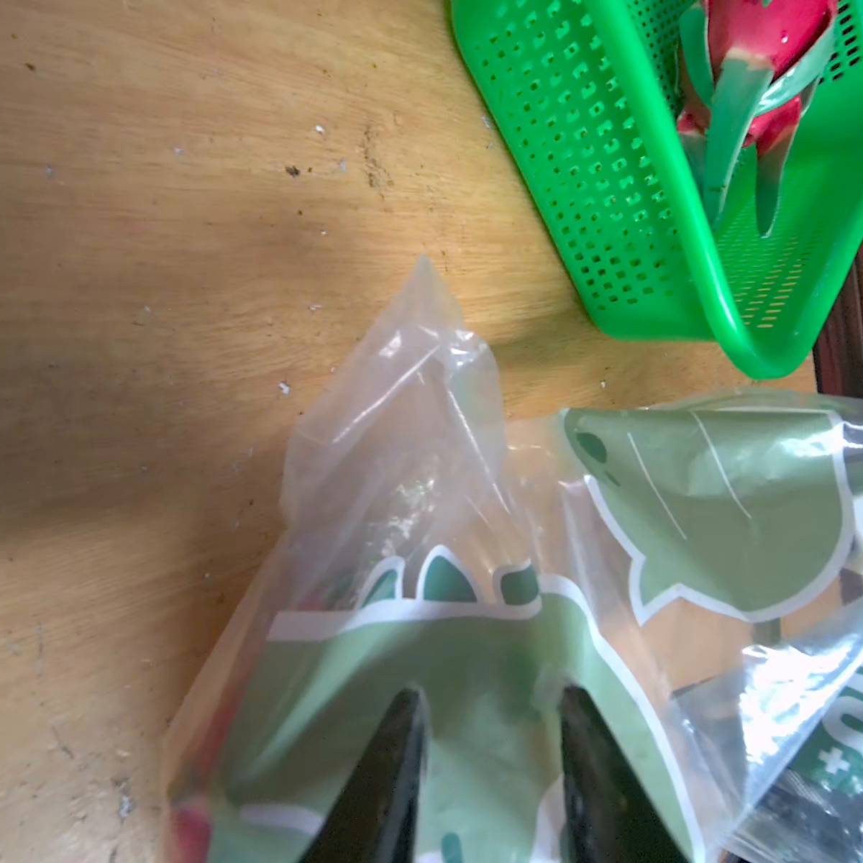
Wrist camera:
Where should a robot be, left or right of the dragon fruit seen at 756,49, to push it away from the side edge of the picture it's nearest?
right
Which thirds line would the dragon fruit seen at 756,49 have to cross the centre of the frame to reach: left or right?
left
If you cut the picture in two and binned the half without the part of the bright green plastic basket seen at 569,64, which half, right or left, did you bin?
left
